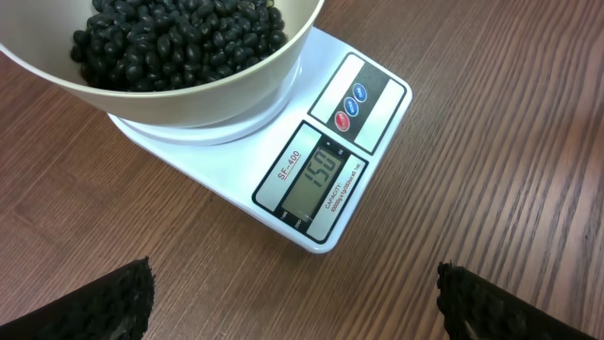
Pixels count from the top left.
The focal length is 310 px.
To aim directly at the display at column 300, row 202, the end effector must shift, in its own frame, down.
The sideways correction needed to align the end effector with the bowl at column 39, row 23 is 143 mm to the left.
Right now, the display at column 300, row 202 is 108 mm from the gripper tips.
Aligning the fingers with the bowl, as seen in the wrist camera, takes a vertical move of 72 mm up.
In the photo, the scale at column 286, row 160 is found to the left of the gripper.
